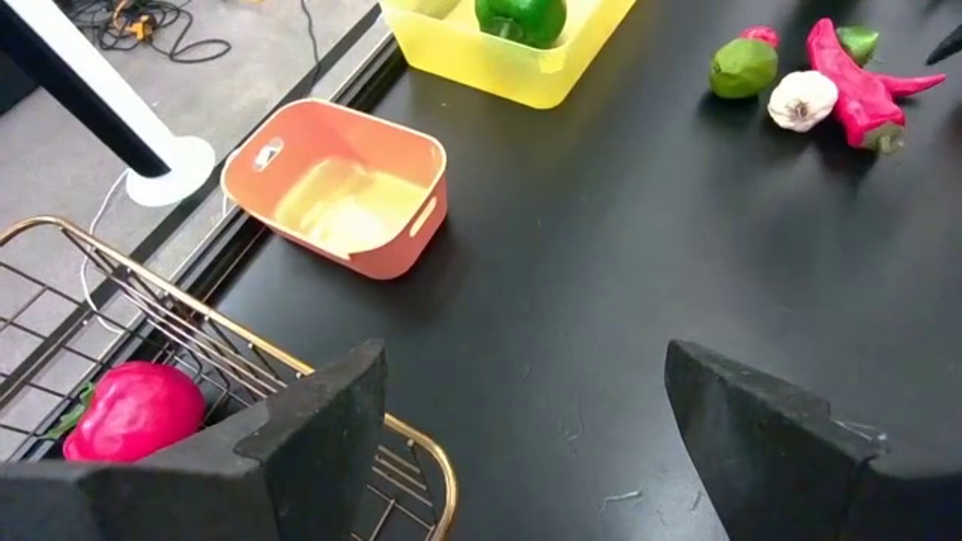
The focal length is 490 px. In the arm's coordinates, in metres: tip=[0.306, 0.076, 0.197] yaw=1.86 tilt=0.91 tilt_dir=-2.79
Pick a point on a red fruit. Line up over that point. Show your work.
Red fruit: pixel (136, 409)
Going straight down, the gripper lands at: (536, 491)
Offset right in the picture ≈ -0.220 m
Offset up in the picture ≈ 0.037 m
Picture right, in the arm's axes = (cos(yaw), sin(yaw)) = (cos(1.86), sin(1.86)) = (-0.285, 0.958)
Picture up, in the arm's axes = (-sin(yaw), cos(yaw)) = (-0.958, -0.285)
Move = offset right * picture right + offset up * picture up = -0.220 * (-0.285, 0.958) + 0.037 * (-0.958, -0.285) = (0.027, -0.221) m
New position = tip + move = (0.306, 0.076) + (0.027, -0.221) = (0.333, -0.145) m
Length of the move = sqrt(0.027^2 + (-0.221)^2) = 0.223 m
Lined up before the move (within 0.02 m)? 0.223 >= 0.02, so no
